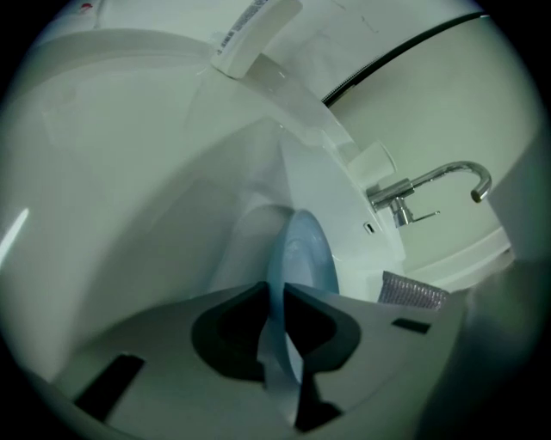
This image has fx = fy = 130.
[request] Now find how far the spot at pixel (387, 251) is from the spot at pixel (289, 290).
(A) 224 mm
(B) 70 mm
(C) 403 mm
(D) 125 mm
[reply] C
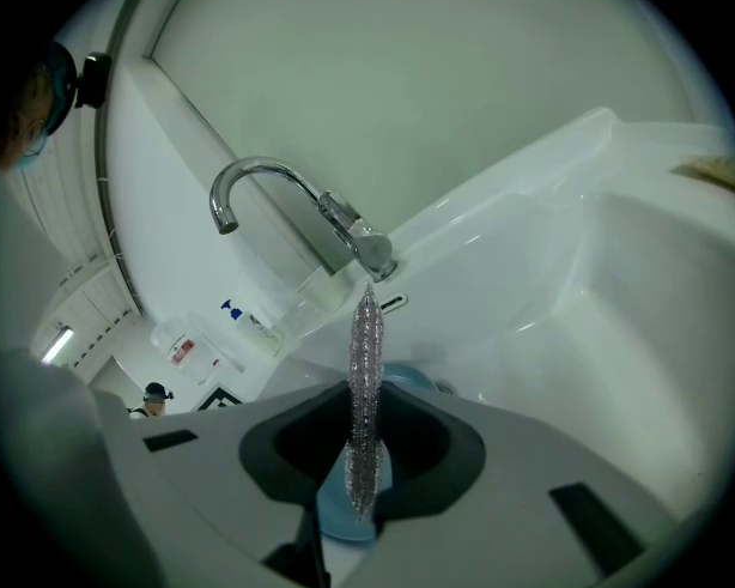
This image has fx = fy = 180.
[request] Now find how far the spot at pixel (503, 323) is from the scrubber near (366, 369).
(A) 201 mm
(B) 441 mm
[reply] A
